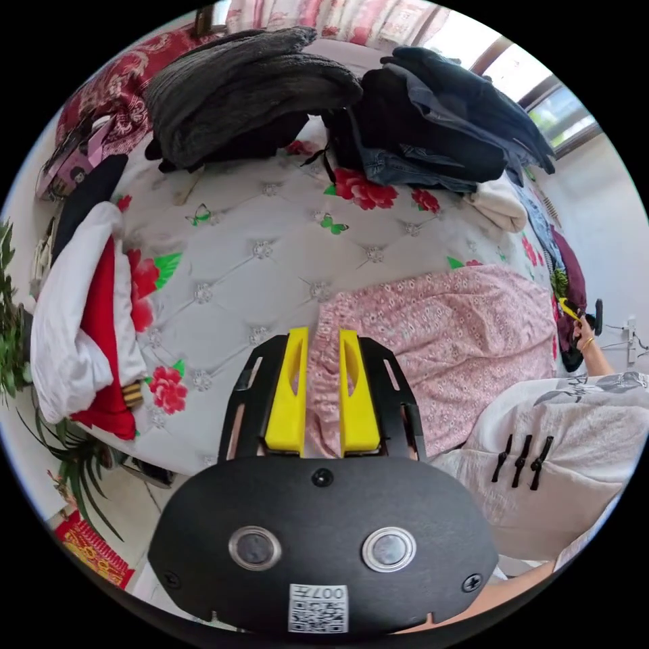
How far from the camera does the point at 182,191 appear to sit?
303 millimetres

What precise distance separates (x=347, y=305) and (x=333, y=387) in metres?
0.143

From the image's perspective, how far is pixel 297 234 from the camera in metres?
0.343

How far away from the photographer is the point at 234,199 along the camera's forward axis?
0.326 meters

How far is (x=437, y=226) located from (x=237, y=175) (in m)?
0.517

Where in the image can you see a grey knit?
(243,94)

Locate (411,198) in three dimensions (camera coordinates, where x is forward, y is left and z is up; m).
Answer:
(0.407, -0.222, 0.347)

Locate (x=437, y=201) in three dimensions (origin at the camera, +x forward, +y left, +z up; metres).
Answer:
(0.426, -0.321, 0.374)

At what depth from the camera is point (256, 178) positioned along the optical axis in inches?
13.35

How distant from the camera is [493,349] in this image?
1.317 feet

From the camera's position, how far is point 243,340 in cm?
30.9

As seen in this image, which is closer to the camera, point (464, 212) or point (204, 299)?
point (204, 299)

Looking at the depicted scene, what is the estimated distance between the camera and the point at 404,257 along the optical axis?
1.248ft

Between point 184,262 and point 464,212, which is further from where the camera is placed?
point 464,212

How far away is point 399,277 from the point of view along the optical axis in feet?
1.219

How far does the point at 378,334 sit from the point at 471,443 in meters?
0.369

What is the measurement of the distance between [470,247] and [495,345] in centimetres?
28.6
